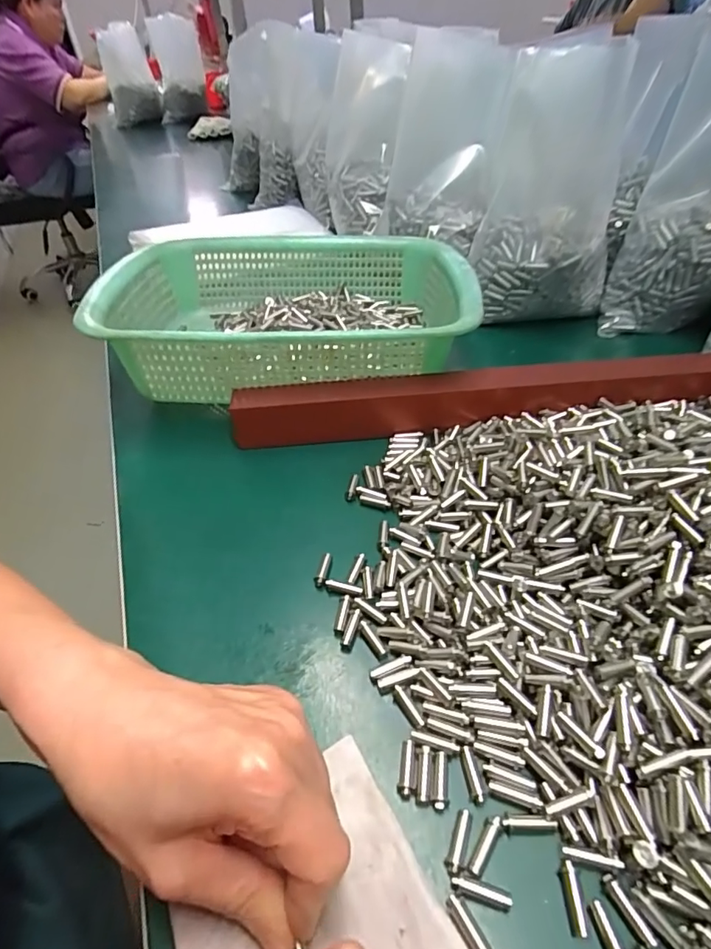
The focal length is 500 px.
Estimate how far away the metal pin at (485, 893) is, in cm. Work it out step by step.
Opposite edges: (450, 880), (512, 903)
Real span: about 2.4 cm
Apparent span = sqrt((512 - 450)^2 + (903 - 880)^2) = 66 px
Depth = focal length * real span / apparent span = 500 * 2.4 / 66 = 18.2 cm
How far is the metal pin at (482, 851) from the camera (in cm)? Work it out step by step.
Opposite edges: (498, 815), (472, 876)
Real span: about 2.5 cm
Apparent span = sqrt((498 - 472)^2 + (876 - 815)^2) = 66 px
Depth = focal length * real span / apparent span = 500 * 2.5 / 66 = 18.9 cm
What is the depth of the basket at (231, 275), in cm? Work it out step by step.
Opposite edges: (74, 323), (484, 315)
Real span: about 35.7 cm
Apparent span = sqrt((484 - 74)^2 + (323 - 315)^2) = 410 px
Depth = focal length * real span / apparent span = 500 * 35.7 / 410 = 43.5 cm
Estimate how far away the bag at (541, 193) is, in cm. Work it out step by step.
Opposite edges: (566, 34), (527, 321)
Real span: about 26.9 cm
Apparent span = sqrt((566 - 527)^2 + (321 - 34)^2) = 290 px
Depth = focal length * real span / apparent span = 500 * 26.9 / 290 = 46.4 cm
